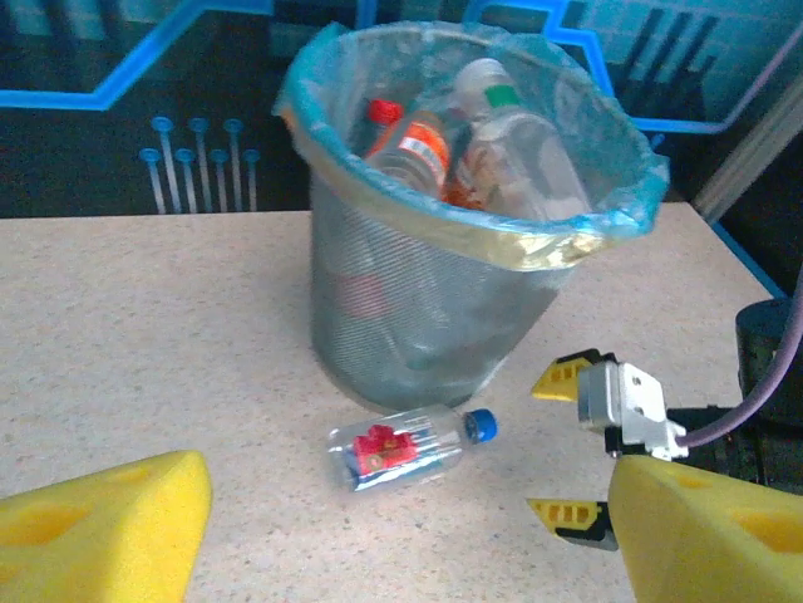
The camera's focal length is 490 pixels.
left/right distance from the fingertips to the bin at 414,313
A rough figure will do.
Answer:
4 mm right
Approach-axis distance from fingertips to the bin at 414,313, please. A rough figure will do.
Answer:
243 mm
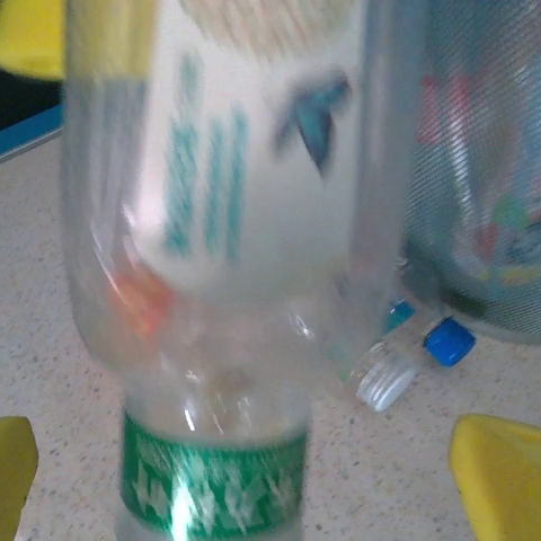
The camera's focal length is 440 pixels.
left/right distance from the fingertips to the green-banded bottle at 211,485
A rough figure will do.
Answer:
6 mm left
